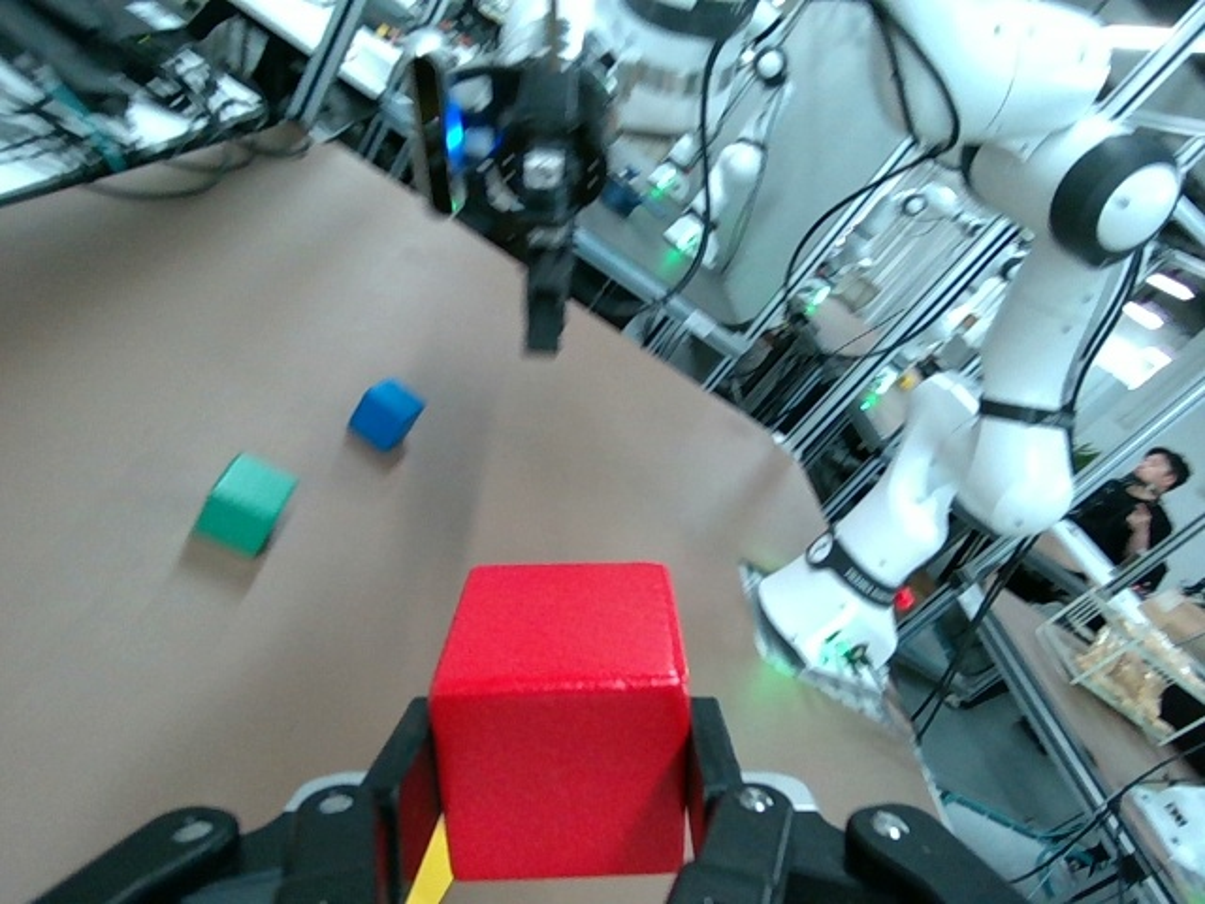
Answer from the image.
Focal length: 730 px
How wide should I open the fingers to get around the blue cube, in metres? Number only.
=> 0.057
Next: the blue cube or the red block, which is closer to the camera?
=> red block
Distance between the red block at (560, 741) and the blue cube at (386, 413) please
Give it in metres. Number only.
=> 0.668
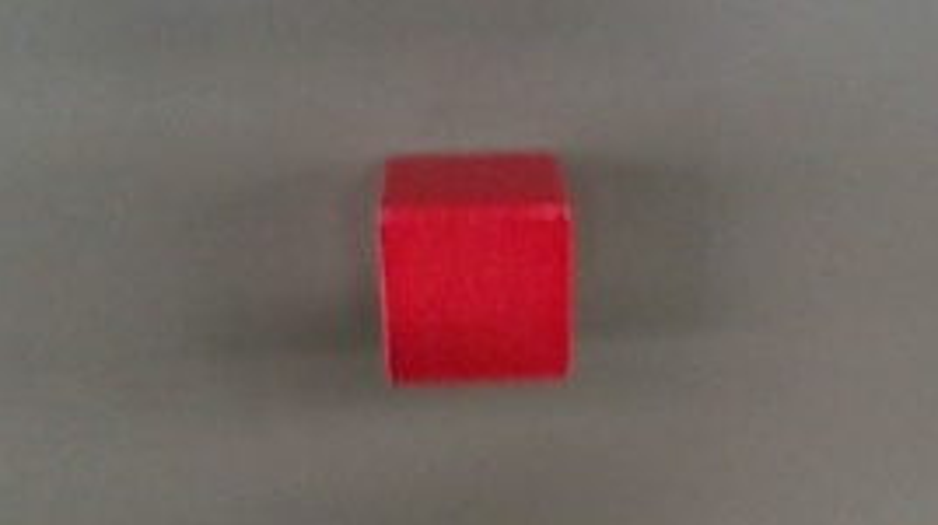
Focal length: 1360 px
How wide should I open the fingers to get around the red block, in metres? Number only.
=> 0.049
